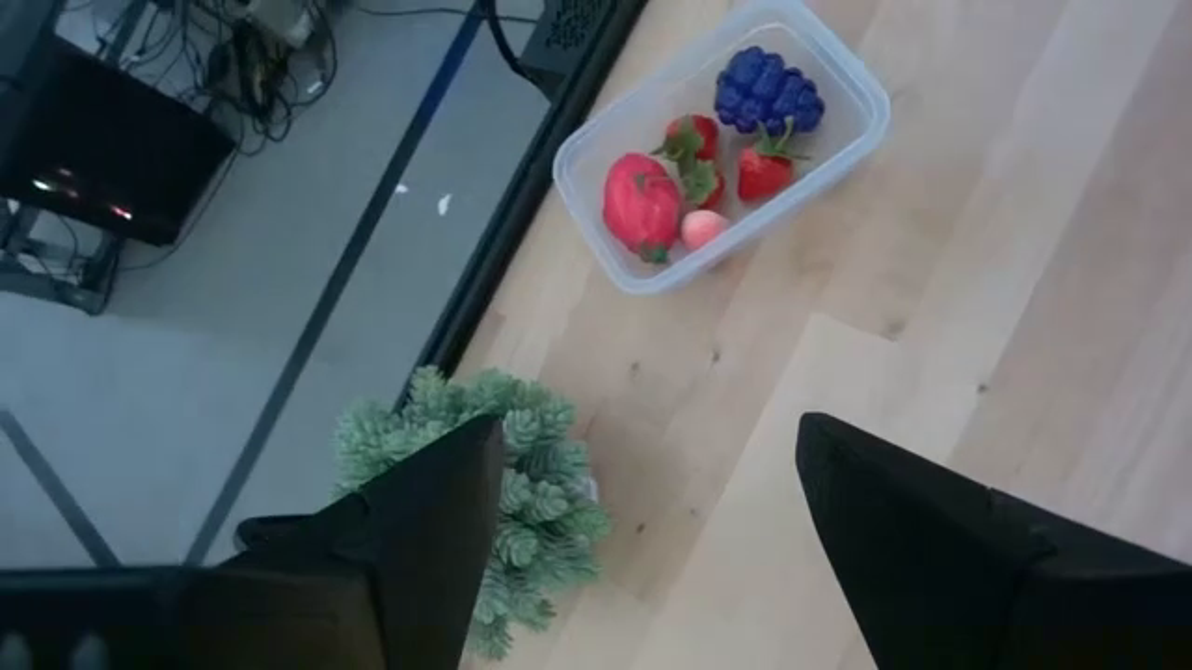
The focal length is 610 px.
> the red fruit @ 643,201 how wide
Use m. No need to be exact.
About 0.05 m
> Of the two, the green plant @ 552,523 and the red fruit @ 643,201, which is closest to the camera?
The green plant
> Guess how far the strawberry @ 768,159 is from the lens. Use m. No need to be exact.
About 0.34 m
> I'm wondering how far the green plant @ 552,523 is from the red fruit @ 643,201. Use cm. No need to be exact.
About 19 cm
